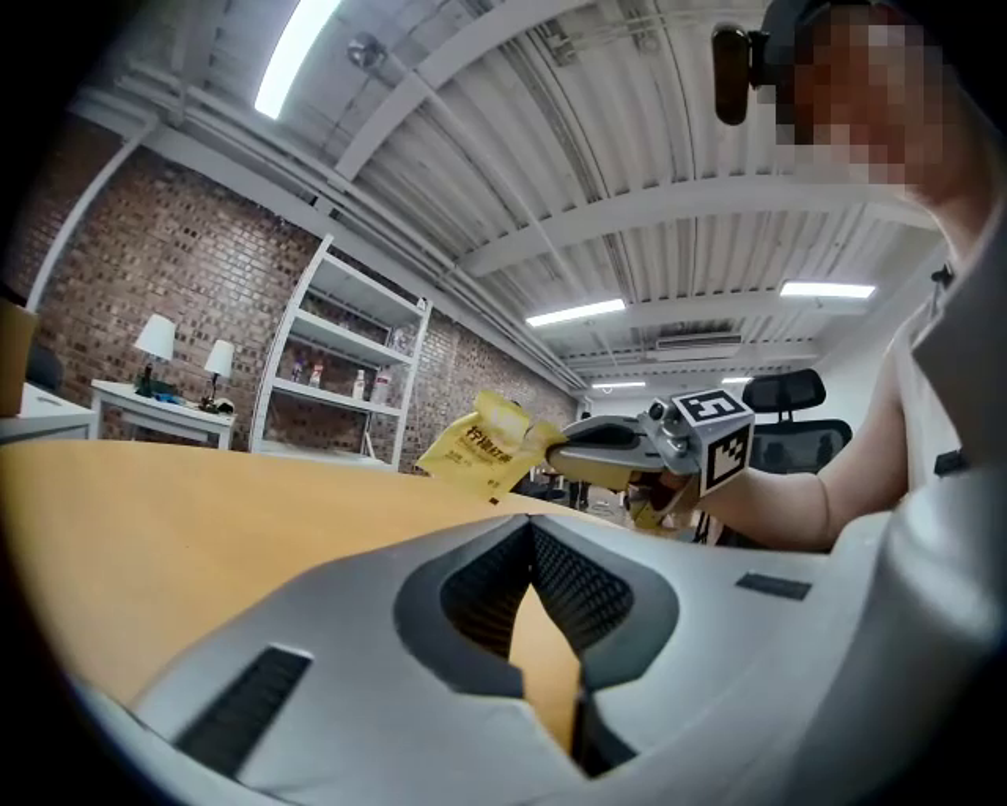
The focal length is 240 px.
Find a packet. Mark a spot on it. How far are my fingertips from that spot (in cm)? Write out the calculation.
Where the fingertips would meet: at (536, 504), depth ~ 11.0 cm
Packet: at (488, 447), depth ~ 18.5 cm
Forward = object depth - fingertip depth = 18.5 - 11.0 = 7.5 cm
Right of the fingertips ~ -3.3 cm
Down from the fingertips ~ -1.2 cm
Distance = sqrt(forward**2 + right**2 + down**2) = sqrt(7.5**2 + (-3.3)**2 + (-1.2)**2) = 8.3 cm
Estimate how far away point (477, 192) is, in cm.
169.8
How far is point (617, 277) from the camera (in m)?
2.565
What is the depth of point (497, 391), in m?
3.569
